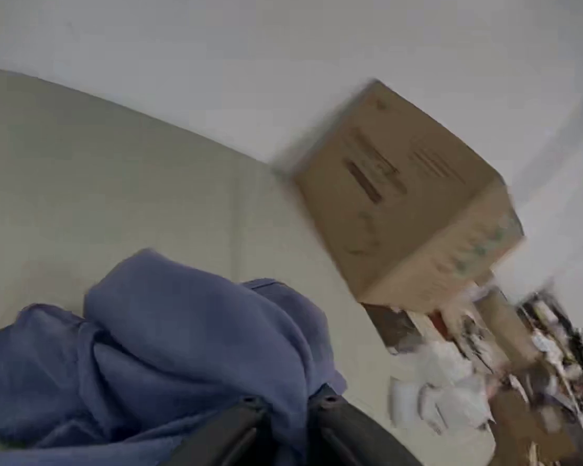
<question>Calculate the distance from the surface at <367, 452> to the surface at <360, 150>. (in inches) A rough figure will do. Leave out the unit.</question>
<answer>38</answer>
<question>If you measured straight from the surface at <432, 274> to the surface at <206, 242> with a ruler, what would you get (inches)? A rough figure will do. Leave out the unit.</question>
<answer>24</answer>
<question>The surface at <159, 84> is how far from the camera (inches)? A rough figure will do. Leave out the unit.</question>
<answer>29</answer>
<question>Tell me how far into the scene the surface at <43, 166> sits, measured from the camera. (in inches) A rough figure will do. Leave out the unit.</question>
<answer>16</answer>
